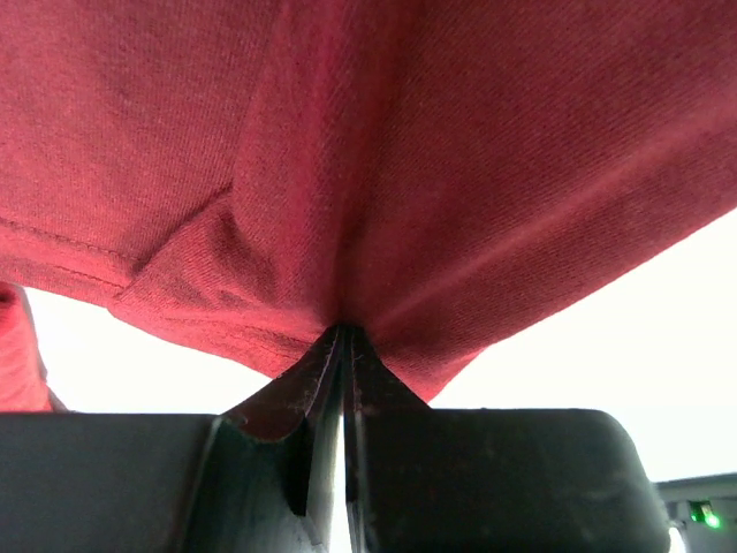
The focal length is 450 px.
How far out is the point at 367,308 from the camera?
0.126 meters

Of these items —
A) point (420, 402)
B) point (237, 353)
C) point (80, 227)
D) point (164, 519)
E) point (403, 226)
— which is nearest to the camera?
point (164, 519)

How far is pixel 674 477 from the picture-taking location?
0.766ft

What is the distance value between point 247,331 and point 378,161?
0.081 metres

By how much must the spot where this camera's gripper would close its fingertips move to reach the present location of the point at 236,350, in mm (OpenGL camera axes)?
(-40, -7, -12)

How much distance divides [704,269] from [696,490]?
19.7 cm

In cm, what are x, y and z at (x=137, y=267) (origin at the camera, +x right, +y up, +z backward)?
(-7.0, 0.5, -13.9)

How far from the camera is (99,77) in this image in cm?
9.8

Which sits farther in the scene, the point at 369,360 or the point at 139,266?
the point at 139,266

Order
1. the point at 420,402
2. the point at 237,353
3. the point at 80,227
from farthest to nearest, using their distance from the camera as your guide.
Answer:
1. the point at 237,353
2. the point at 80,227
3. the point at 420,402

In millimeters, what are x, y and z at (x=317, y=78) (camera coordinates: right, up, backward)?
(-9, 40, -87)

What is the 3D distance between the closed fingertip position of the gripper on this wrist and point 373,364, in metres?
0.044

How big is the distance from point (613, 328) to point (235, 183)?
4.31 inches

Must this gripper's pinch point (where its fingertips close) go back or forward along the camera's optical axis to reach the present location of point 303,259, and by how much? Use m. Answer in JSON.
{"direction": "back", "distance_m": 0.033}

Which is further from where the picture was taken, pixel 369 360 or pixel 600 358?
pixel 600 358

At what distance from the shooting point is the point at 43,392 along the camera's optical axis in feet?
0.832

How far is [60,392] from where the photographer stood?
26.7cm

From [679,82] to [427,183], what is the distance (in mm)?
47

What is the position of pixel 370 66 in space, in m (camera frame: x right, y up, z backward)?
(0.001, 0.040, -0.082)

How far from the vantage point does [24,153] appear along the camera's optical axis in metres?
0.116

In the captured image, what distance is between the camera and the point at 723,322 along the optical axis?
11.5 centimetres

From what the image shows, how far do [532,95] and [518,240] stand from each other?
0.032m

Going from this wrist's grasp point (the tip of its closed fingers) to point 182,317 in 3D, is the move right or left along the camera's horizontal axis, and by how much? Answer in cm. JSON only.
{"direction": "left", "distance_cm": 5.4}

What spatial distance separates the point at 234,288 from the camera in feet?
0.419

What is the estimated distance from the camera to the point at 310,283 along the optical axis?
12.0cm

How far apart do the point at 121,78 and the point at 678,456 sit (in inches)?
10.00

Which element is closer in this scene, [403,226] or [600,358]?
[403,226]
